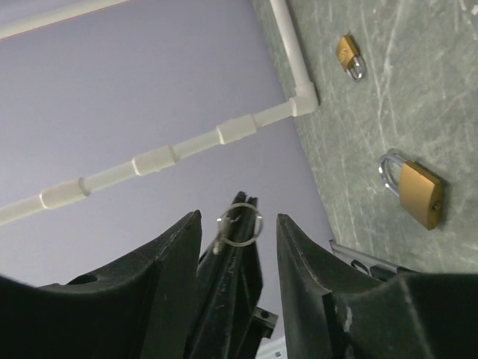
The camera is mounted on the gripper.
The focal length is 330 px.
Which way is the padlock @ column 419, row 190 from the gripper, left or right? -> Right.
